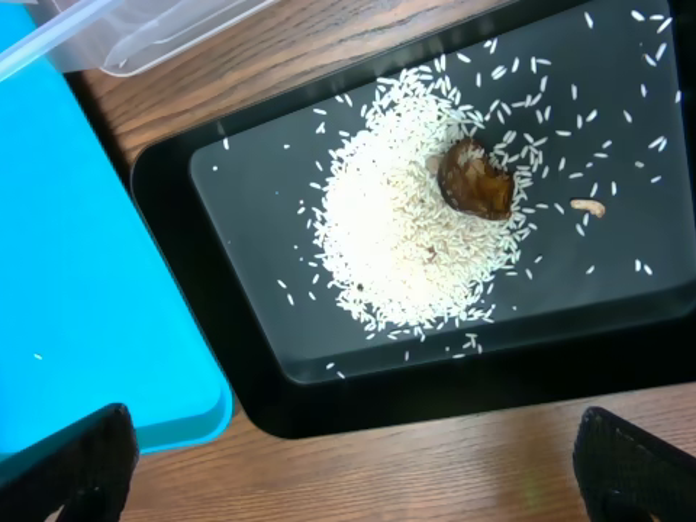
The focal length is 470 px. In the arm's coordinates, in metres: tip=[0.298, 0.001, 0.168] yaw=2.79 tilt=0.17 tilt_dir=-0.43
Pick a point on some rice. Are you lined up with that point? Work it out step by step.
Rice: at (399, 231)
Going straight down, the gripper lands at: (409, 197)
Error right in the picture ≈ -0.004 m
Error up in the picture ≈ -0.020 m
Picture right, in the arm's axes = (cos(yaw), sin(yaw)) = (cos(2.79), sin(2.79)) = (-0.939, 0.344)
Picture up, in the arm's axes = (-sin(yaw), cos(yaw)) = (-0.344, -0.939)
Move = error right × picture right + error up × picture up = -0.004 × (-0.939, 0.344) + (-0.020) × (-0.344, -0.939) = (0.011, 0.017) m
Goal = tip + move = (0.298, 0.001) + (0.011, 0.017) = (0.309, 0.018) m
Distance to move = √(0.011² + 0.017²) = 0.02025 m
Lined up (within 0.02 m)? 0.02025 ≥ 0.02, so no
